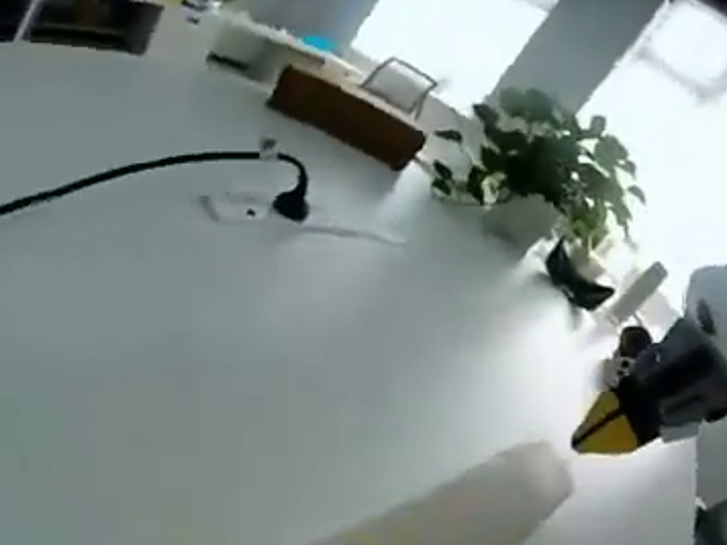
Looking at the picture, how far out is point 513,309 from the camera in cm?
58.1

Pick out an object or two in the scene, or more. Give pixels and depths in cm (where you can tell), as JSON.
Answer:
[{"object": "white tabletop", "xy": [72, 421], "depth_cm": 15.9}, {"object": "black cable", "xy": [11, 203]}, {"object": "potted plant", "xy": [546, 166], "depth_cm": 82.7}, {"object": "brown box", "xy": [348, 113], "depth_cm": 79.0}]

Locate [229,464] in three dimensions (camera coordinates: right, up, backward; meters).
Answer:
(-0.066, -0.092, -0.189)

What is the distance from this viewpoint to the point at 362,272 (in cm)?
41.8

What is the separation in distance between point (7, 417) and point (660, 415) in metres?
0.38

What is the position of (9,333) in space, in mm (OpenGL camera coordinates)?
(-187, -21, -172)

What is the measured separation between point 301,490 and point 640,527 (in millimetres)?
394

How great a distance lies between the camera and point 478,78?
9.934ft

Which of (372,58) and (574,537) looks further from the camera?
(372,58)

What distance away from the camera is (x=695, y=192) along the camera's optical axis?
6.479ft

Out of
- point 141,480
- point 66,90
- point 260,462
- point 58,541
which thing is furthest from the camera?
point 66,90

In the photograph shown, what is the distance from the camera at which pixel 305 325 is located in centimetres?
30.9

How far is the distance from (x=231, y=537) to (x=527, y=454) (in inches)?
10.11

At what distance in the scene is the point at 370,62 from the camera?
144.26 inches

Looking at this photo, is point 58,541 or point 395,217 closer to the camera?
point 58,541

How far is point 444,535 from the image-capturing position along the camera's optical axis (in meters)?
0.21

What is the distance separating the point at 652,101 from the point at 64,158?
2.90 metres

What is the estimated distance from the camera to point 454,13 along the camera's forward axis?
3.14 metres
